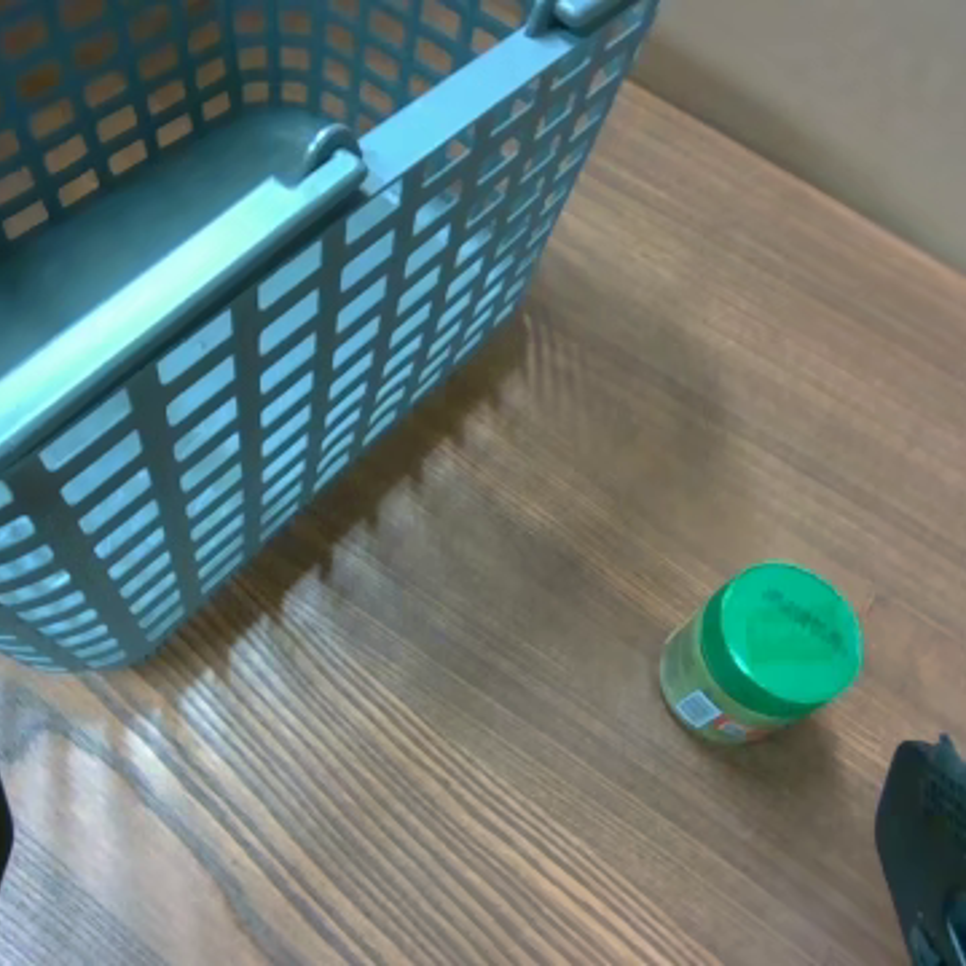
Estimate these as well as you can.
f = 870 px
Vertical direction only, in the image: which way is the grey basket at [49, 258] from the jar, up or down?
Up.
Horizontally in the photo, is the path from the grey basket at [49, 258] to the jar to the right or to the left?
Right.
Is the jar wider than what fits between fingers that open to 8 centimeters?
No.
